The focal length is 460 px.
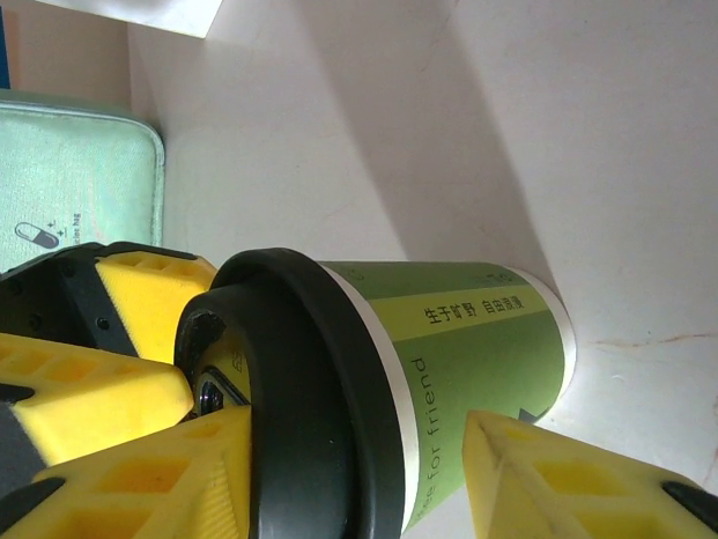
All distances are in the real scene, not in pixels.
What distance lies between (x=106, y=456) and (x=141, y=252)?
139 mm

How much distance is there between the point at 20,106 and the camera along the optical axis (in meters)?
0.407

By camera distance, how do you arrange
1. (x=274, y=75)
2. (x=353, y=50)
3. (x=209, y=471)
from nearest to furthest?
(x=209, y=471) → (x=353, y=50) → (x=274, y=75)

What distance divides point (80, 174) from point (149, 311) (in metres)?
0.355

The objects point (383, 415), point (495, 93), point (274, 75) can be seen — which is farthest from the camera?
point (274, 75)

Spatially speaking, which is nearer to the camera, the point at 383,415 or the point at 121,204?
the point at 383,415

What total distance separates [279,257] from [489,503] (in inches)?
2.67

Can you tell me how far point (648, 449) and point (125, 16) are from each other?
16.83 inches

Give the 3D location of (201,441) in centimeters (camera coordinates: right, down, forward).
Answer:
(-2.7, 2.9, 7.6)

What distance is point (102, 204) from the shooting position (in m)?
0.482

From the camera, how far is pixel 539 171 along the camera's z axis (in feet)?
0.555

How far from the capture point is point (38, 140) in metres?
0.423

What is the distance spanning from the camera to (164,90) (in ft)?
1.625

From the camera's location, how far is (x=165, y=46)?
0.478 m

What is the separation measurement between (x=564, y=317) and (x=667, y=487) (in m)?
0.107

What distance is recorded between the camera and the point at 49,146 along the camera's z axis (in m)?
0.431

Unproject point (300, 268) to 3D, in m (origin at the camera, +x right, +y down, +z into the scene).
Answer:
(-0.014, 0.000, 0.105)

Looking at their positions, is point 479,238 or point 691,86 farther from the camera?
point 479,238

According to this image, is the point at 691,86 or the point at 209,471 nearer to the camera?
the point at 209,471

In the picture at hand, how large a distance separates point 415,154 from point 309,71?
0.353 feet

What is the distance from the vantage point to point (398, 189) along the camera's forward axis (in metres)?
0.228

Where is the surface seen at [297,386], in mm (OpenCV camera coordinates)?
(-12, 23, 90)

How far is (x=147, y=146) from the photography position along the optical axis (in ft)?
1.598
